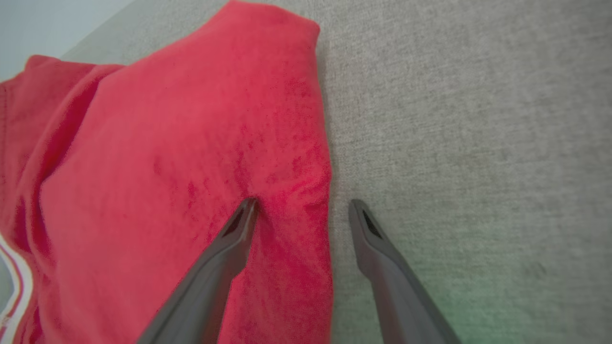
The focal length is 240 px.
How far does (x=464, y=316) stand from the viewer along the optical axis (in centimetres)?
7.8

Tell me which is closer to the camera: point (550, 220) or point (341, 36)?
point (550, 220)

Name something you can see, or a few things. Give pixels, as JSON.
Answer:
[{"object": "garment", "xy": [167, 157]}]

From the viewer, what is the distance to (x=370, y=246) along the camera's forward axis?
80 mm

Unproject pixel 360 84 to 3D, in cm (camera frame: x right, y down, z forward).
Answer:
(2.4, -3.9, 10.5)

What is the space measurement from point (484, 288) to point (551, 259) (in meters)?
0.02

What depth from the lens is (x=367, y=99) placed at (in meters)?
0.10

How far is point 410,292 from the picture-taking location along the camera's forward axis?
66 mm

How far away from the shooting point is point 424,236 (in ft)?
0.28

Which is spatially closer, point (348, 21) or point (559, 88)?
point (559, 88)

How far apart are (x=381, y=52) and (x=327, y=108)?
0.03 meters

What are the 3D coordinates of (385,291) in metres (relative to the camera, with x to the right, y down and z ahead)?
(0.024, 0.037, 0.072)

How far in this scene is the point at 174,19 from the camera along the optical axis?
7.47 inches

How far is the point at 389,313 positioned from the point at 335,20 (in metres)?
0.13

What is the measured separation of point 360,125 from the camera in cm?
10.1

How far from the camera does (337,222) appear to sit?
0.321 feet
